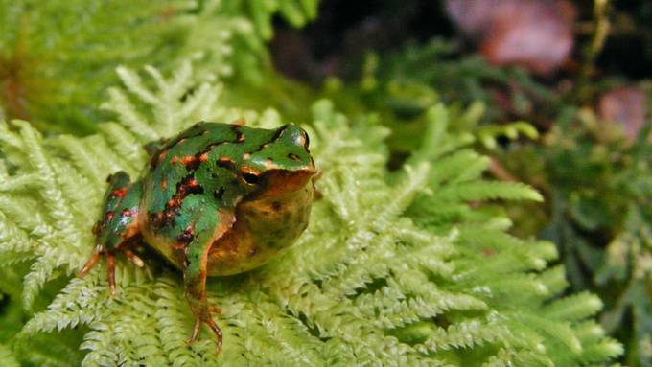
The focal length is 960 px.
### Please report the distance between the lens and the frog near x=208, y=207. Answer in millimeters. Number only.
103

